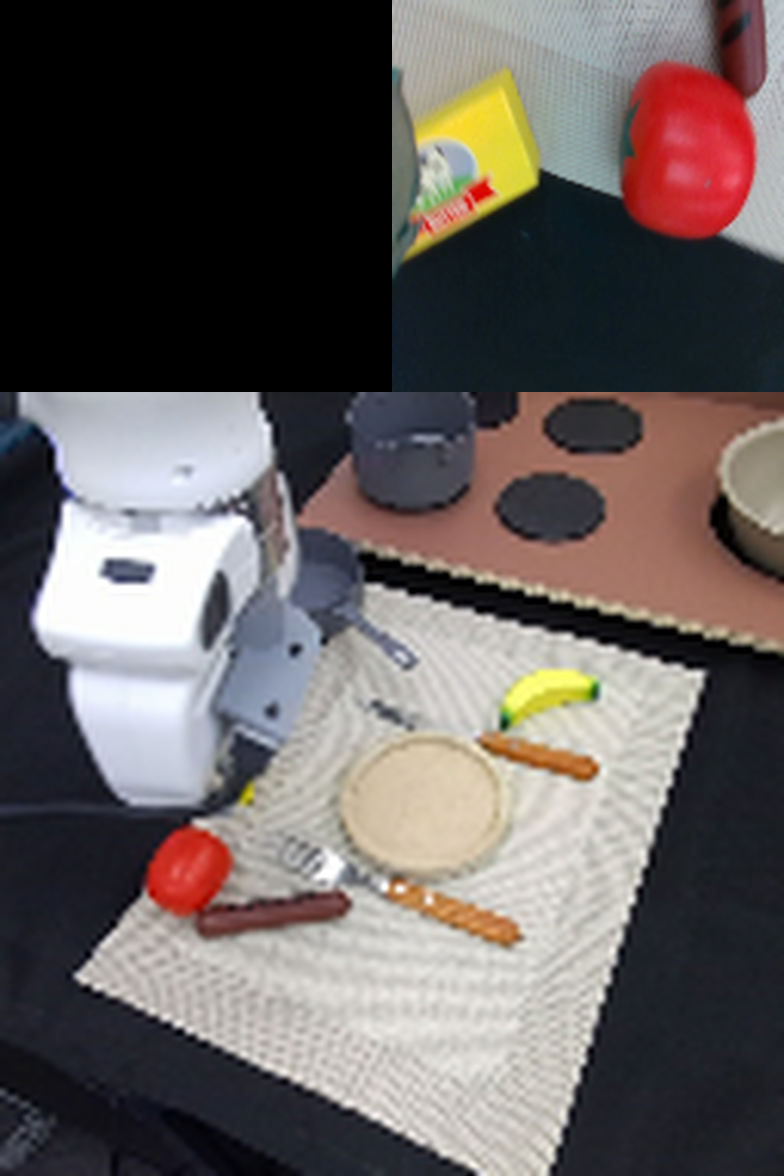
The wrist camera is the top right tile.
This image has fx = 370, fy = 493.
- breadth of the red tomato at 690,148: 5.1 cm
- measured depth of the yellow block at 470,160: 16.6 cm
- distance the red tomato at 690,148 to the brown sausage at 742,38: 4.4 cm
